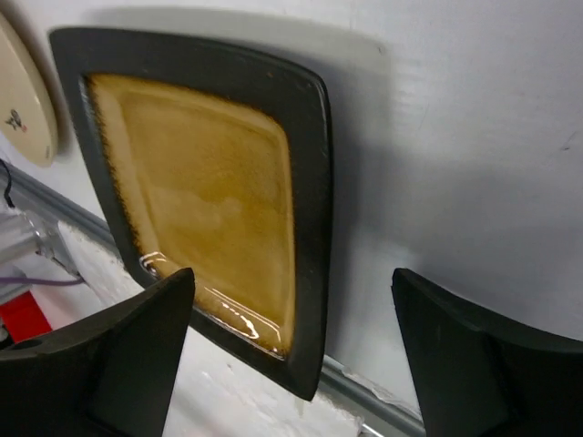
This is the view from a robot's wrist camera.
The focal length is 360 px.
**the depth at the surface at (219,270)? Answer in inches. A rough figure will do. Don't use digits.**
nine inches

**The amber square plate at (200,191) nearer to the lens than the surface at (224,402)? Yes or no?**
yes

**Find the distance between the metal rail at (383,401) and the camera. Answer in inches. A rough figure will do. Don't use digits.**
eight inches

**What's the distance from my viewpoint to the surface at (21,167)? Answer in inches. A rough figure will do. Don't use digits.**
seventeen inches

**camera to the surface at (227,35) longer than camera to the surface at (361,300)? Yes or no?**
no

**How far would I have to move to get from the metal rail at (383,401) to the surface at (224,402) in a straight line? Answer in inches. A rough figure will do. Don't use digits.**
eight inches

